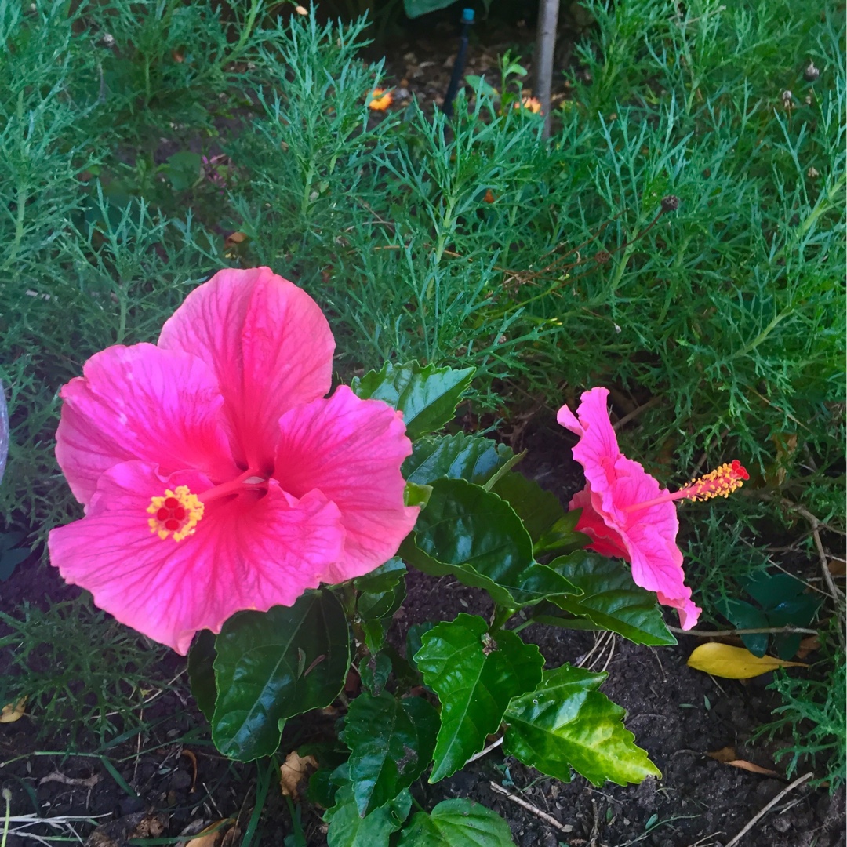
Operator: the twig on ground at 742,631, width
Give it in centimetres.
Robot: It measures about 0.3 centimetres.
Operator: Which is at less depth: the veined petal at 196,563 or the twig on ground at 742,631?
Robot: The veined petal.
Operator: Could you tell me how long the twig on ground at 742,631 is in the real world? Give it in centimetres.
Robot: I'd put the twig on ground at 742,631 at 8.1 centimetres.
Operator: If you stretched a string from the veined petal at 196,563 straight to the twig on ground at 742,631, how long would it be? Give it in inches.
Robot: 14.2 inches or so.
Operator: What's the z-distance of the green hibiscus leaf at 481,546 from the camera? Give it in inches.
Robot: 17.1 inches from the camera.
